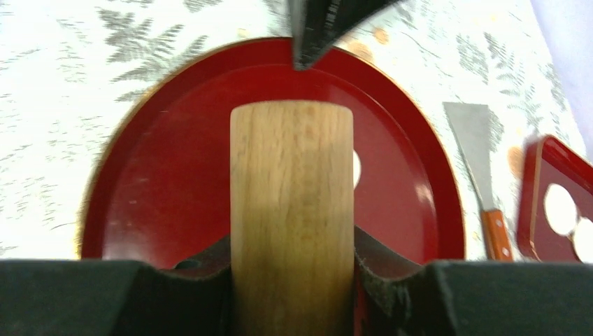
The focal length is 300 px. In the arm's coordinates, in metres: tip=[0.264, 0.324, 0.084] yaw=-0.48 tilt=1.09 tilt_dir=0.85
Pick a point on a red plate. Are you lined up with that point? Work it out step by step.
Red plate: pixel (157, 217)
Where the gripper would land, going straight down: (251, 213)
Error right in the picture ~ -0.063 m
Error up in the picture ~ -0.004 m
Picture right, in the arm's axes = (cos(yaw), sin(yaw)) = (cos(-0.48), sin(-0.48)) = (0.887, -0.462)
Picture up, in the arm's axes = (-sin(yaw), cos(yaw)) = (0.462, 0.887)
Move = error right * picture right + error up * picture up = -0.063 * (0.887, -0.462) + (-0.004) * (0.462, 0.887) = (-0.058, 0.026) m
New position = tip + move = (0.264, 0.324) + (-0.058, 0.026) = (0.206, 0.350) m
Distance to move = sqrt((-0.058)**2 + 0.026**2) = 0.064 m
Lined up (within 0.02 m)? 0.064 >= 0.02, so no
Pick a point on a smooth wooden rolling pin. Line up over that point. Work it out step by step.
Smooth wooden rolling pin: pixel (291, 134)
Where the gripper would land, going straight down: (251, 213)
Error right in the picture ~ -0.031 m (as if seen from straight overhead; perspective puts the point's pixel right of the landing spot)
Error up in the picture ~ 0.016 m
Picture right, in the arm's axes = (cos(yaw), sin(yaw)) = (cos(-0.48), sin(-0.48)) = (0.887, -0.462)
Picture up, in the arm's axes = (-sin(yaw), cos(yaw)) = (0.462, 0.887)
Move = error right * picture right + error up * picture up = -0.031 * (0.887, -0.462) + 0.016 * (0.462, 0.887) = (-0.020, 0.029) m
New position = tip + move = (0.264, 0.324) + (-0.020, 0.029) = (0.244, 0.353) m
Distance to move = sqrt((-0.020)**2 + 0.029**2) = 0.035 m
Already lined up (within 0.02 m)? 0.035 >= 0.02, so no
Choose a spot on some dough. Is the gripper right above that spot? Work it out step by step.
Dough: pixel (559, 203)
Where the gripper would land, going straight down: (251, 213)
Error right in the picture ~ 0.417 m
Error up in the picture ~ 0.017 m
Picture right, in the arm's axes = (cos(yaw), sin(yaw)) = (cos(-0.48), sin(-0.48)) = (0.887, -0.462)
Picture up, in the arm's axes = (-sin(yaw), cos(yaw)) = (0.462, 0.887)
Move = error right * picture right + error up * picture up = 0.417 * (0.887, -0.462) + 0.017 * (0.462, 0.887) = (0.378, -0.178) m
New position = tip + move = (0.264, 0.324) + (0.378, -0.178) = (0.642, 0.146) m
Distance to move = sqrt(0.378**2 + (-0.178)**2) = 0.418 m
Lined up (within 0.02 m)? 0.418 >= 0.02, so no
